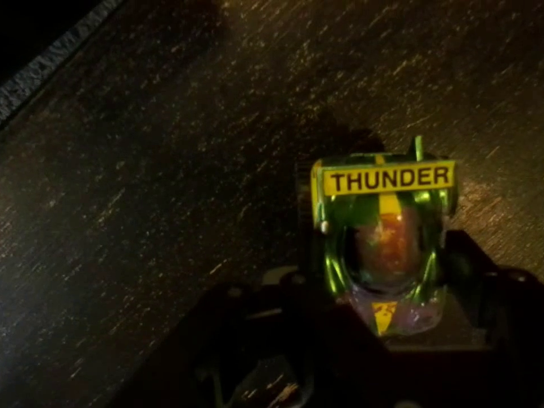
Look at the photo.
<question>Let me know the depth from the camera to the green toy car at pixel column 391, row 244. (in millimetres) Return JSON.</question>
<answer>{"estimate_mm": 151}</answer>
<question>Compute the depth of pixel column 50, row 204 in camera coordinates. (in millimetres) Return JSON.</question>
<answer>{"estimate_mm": 219}</answer>
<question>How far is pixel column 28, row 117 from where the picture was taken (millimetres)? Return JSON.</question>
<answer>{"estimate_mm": 210}</answer>
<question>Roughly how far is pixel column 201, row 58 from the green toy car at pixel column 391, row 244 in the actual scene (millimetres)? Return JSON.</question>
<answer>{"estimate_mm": 127}</answer>
